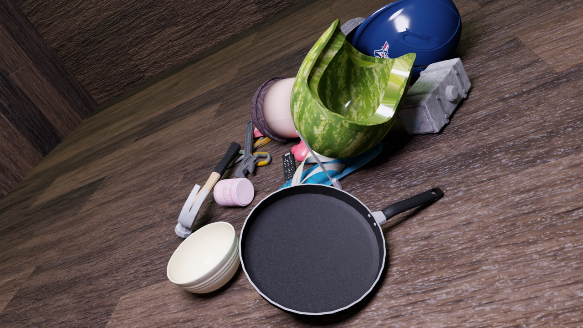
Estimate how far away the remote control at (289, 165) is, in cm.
103.1
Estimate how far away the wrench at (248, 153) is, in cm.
117.7
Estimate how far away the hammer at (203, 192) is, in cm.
108.1
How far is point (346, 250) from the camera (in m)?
0.66
